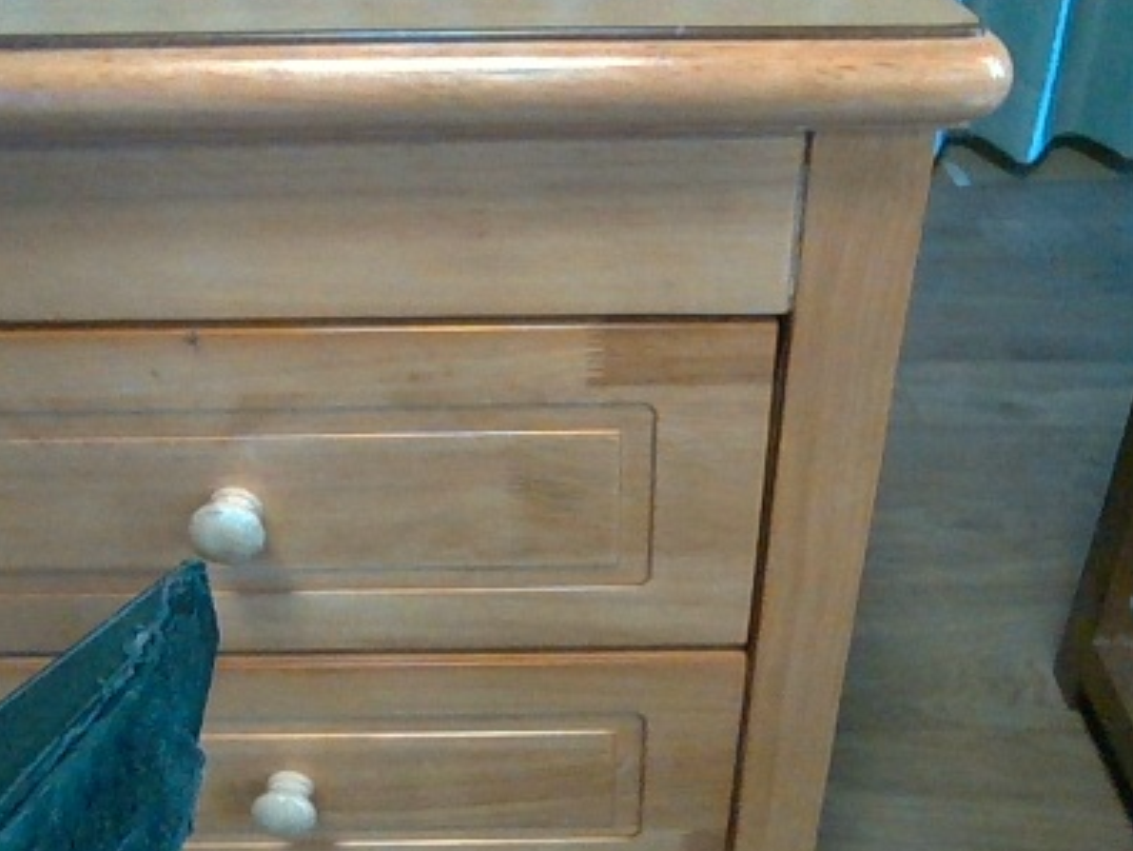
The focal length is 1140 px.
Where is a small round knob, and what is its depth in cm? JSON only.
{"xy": [226, 529], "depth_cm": 37.9}
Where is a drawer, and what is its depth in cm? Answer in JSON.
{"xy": [466, 486], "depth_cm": 39.4}
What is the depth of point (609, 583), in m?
0.42
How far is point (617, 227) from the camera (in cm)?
34.0
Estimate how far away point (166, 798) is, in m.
0.09
